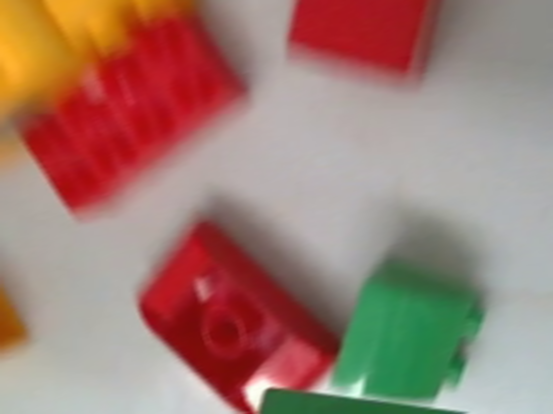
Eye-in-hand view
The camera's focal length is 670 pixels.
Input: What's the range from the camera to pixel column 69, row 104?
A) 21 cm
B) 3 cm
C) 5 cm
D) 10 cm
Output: A
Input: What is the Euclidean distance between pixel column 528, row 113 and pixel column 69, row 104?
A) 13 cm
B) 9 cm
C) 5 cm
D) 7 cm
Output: A
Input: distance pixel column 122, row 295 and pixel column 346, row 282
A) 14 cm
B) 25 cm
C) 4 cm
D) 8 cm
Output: D
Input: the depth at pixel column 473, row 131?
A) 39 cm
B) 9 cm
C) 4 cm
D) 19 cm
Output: D
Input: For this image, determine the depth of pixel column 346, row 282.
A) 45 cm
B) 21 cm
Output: B
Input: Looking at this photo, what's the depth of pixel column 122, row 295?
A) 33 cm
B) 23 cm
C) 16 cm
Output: B
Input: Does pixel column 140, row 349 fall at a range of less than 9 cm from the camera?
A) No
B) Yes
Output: A
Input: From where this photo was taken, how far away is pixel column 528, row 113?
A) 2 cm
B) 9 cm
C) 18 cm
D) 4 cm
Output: C
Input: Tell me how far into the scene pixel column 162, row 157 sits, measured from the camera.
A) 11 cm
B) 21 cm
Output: B
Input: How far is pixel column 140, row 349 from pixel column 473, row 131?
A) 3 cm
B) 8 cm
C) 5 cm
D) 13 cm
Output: D
